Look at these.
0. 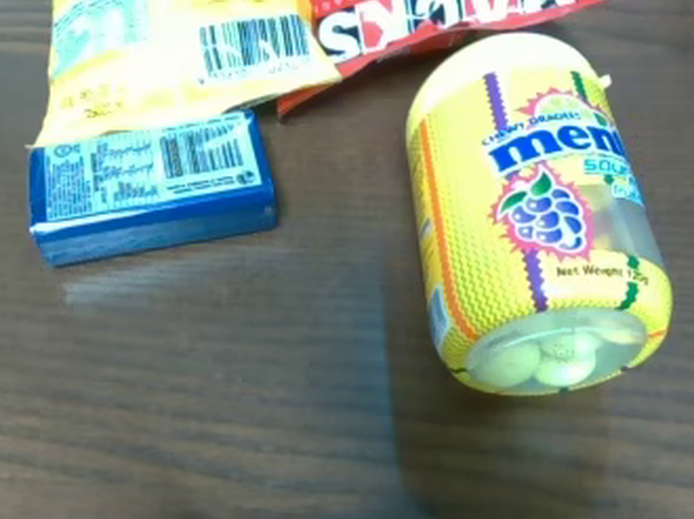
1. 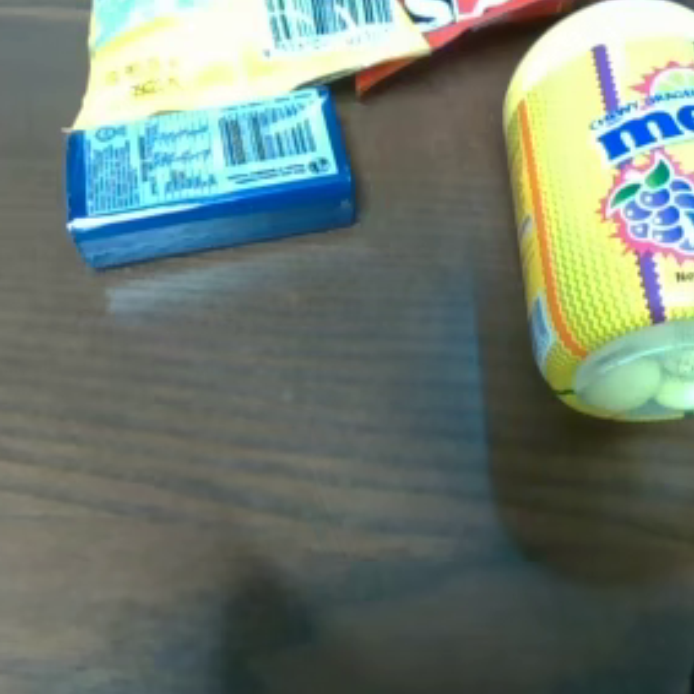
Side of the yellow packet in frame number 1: left.
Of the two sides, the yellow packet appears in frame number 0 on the left.
